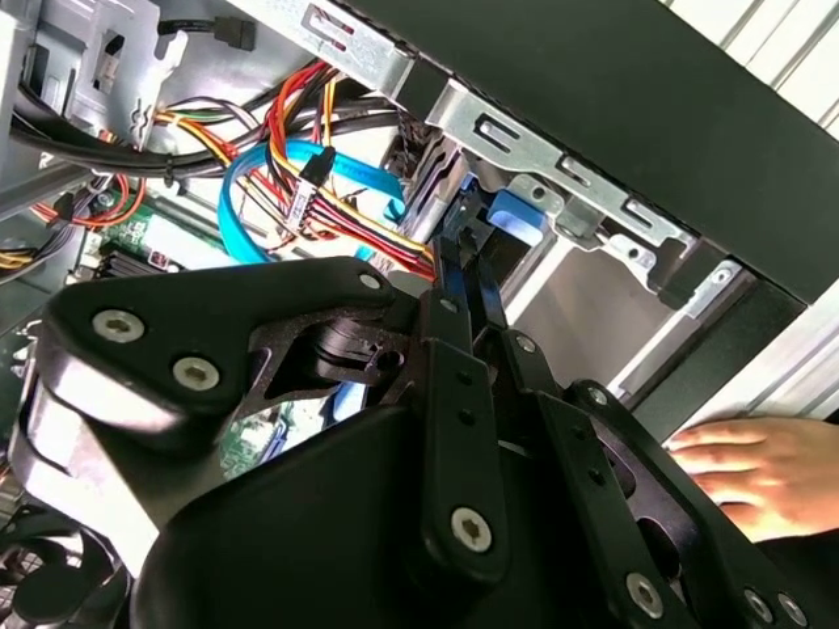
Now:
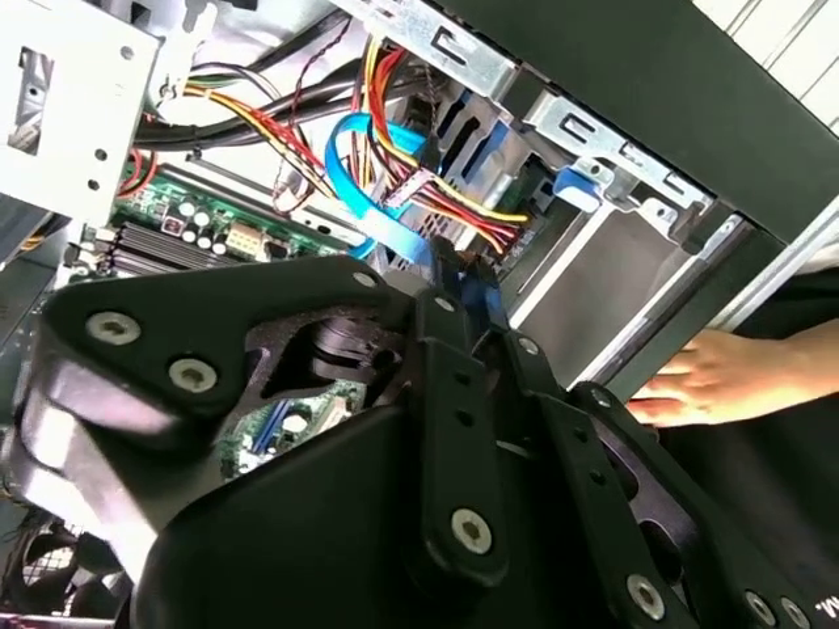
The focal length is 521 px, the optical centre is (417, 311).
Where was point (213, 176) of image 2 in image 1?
[200, 210]
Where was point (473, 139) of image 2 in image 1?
[435, 171]
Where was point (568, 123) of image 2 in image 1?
[483, 127]
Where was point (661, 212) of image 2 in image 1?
[633, 254]
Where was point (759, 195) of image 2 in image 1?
[756, 234]
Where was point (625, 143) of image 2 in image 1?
[563, 156]
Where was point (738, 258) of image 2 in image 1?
[738, 318]
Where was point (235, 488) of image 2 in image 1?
on the gripper
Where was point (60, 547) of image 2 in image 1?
[5, 586]
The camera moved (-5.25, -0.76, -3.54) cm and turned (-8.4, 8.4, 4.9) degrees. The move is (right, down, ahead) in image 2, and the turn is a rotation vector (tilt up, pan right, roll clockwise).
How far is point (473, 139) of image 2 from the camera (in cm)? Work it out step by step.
Same point in image 1: (435, 171)
Lens distortion: small
With the camera's turn undone = (435, 171) rotated by (8.4, -8.4, -4.9) degrees = (341, 86)
Parallax in x = 341 - 473 = -132 px
Pixels from centre = 341 - 417 = -76 px
Depth = (focal length * move right - pixels from centre * move ahead) / parallax = (521 * (-5.25) - (-76) * (-3.54)) / (-132) = (-2735.25 - 269.04) / (-132) = -3004.29 / (-132) = 22.8 cm
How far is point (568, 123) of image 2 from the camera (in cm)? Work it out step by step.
Same point in image 1: (483, 127)
Lens distortion: small
With the camera's turn undone = (483, 127) rotated by (8.4, -8.4, -4.9) degrees = (388, 35)
Parallax in x = 388 - 568 = -180 px
Pixels from centre = 388 - 417 = -29 px
Depth = (focal length * move right - pixels from centre * move ahead) / parallax = (521 * (-5.25) - (-29) * (-3.54)) / (-180) = (-2735.25 - 102.66) / (-180) = -2837.91 / (-180) = 15.8 cm
